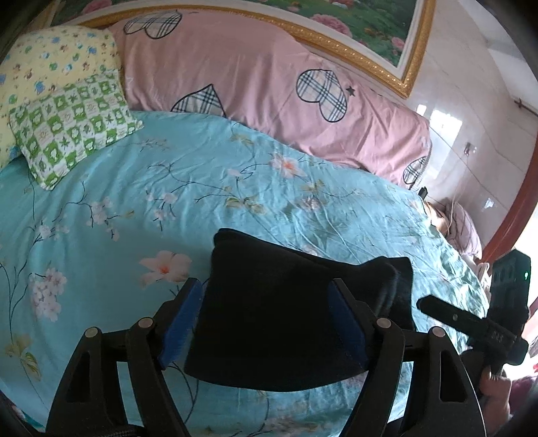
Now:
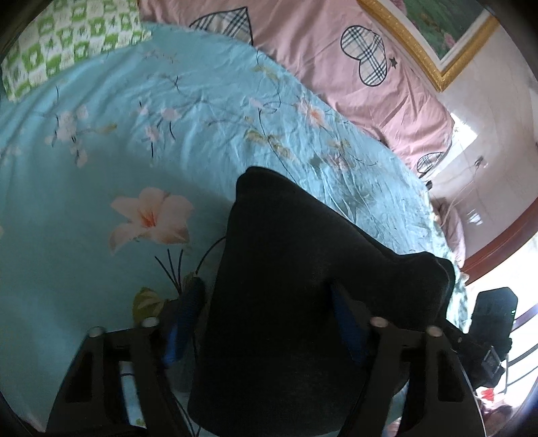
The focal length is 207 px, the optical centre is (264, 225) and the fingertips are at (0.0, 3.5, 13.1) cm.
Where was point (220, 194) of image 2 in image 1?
[209, 249]
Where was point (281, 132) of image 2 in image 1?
[256, 192]
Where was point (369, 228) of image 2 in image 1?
[340, 251]
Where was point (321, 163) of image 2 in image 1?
[294, 208]
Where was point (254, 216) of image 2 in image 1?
[222, 259]
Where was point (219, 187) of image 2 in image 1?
[208, 245]
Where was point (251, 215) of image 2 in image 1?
[221, 259]
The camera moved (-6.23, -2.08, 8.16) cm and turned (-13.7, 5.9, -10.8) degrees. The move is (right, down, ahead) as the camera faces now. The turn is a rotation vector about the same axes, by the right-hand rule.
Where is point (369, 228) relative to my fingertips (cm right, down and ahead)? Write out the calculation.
Match in image 1: (340, 251)
Lens distortion: too large to triangulate
Estimated depth ≈ 28.5 cm
Right of the camera ≈ 15.9 cm
Down from the camera ≈ 0.4 cm
From the fingertips = (right, down, depth) − fingertips = (15.9, 0.4, 28.5) − (0.0, 3.5, 13.1) = (15.9, -3.1, 15.4) cm
Between the fingers? no
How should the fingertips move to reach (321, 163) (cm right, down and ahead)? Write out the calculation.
Match in image 1: (294, 208)
Lens distortion: too large to triangulate
Estimated depth ≈ 32.5 cm
Right of the camera ≈ 9.6 cm
Down from the camera ≈ -10.4 cm
From the fingertips = (right, down, depth) − fingertips = (9.6, -10.4, 32.5) − (0.0, 3.5, 13.1) = (9.6, -13.9, 19.4) cm
Between the fingers? no
